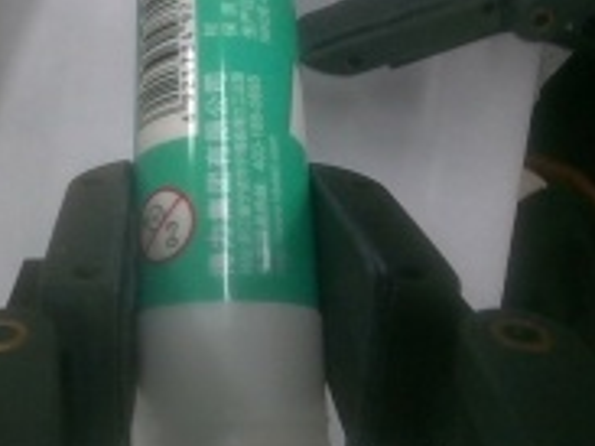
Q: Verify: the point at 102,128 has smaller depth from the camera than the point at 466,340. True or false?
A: False.
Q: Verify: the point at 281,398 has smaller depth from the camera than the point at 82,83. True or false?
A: True.
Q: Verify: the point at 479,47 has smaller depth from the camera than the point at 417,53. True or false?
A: False.
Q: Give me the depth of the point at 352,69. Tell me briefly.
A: Looks like 15.1 centimeters.
